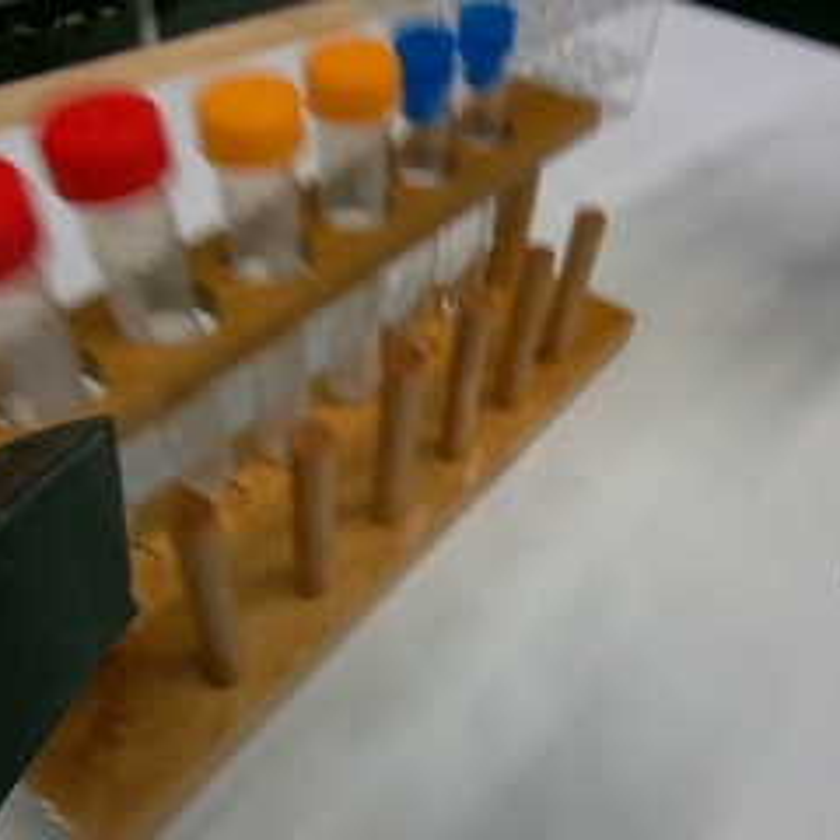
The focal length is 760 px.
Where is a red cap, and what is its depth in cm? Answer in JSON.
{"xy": [103, 141], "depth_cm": 11.6}
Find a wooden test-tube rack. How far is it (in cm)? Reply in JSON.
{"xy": [155, 726], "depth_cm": 17.0}
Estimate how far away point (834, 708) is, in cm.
19.9
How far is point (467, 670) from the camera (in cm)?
20.1
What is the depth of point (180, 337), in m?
0.154
